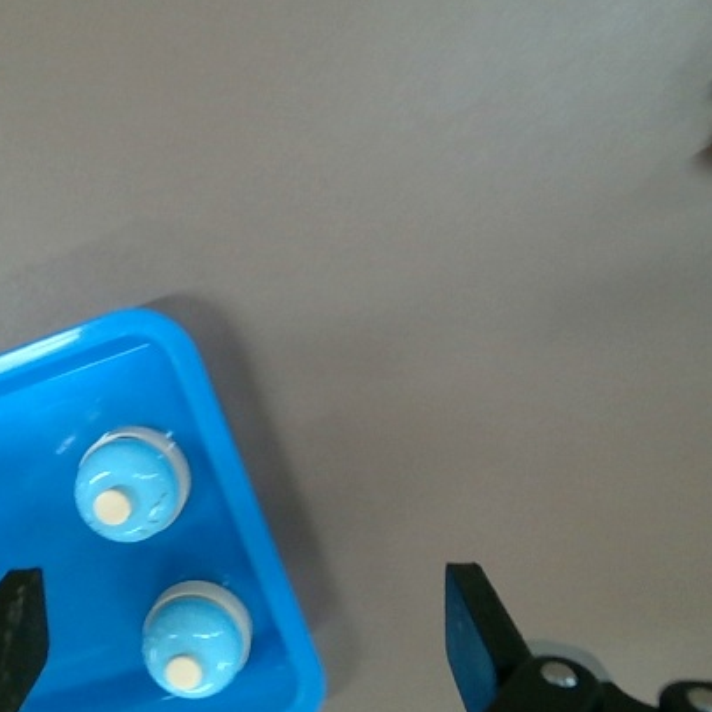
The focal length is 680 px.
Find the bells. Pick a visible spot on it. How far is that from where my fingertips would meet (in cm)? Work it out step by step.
Where the fingertips would meet: at (245, 577), depth ~ 16.4 cm
Bells: at (130, 483), depth ~ 36.2 cm
Forward = object depth - fingertip depth = 36.2 - 16.4 = 19.8 cm
Right of the fingertips ~ -7.4 cm
Down from the fingertips ~ 2.2 cm
Total distance = sqrt(forward**2 + right**2 + down**2) = sqrt(19.8**2 + (-7.4)**2 + 2.2**2) = 21.3 cm
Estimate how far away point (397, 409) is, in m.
0.38
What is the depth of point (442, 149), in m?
0.35
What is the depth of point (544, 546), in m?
0.38
